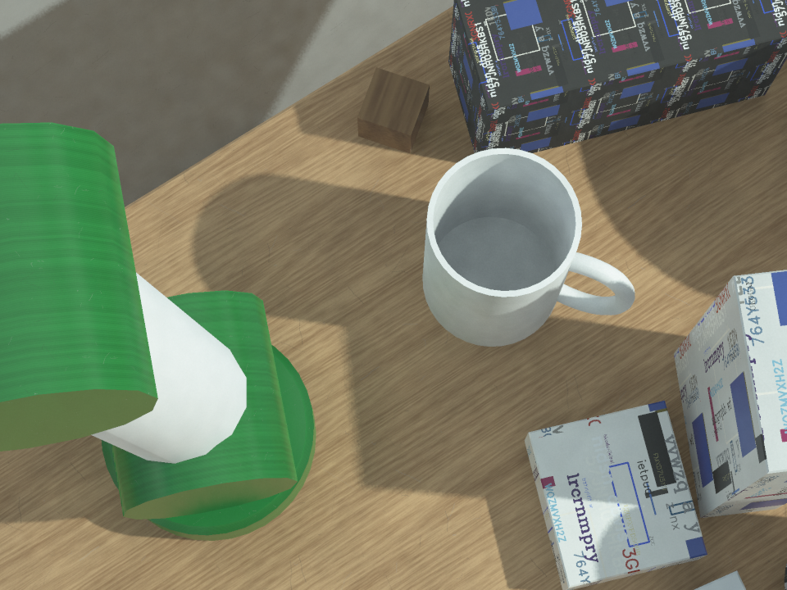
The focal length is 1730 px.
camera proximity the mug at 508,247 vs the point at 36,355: the point at 36,355
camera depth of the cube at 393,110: 94.5 centimetres
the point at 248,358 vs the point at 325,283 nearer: the point at 248,358
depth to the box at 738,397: 79.8 centimetres
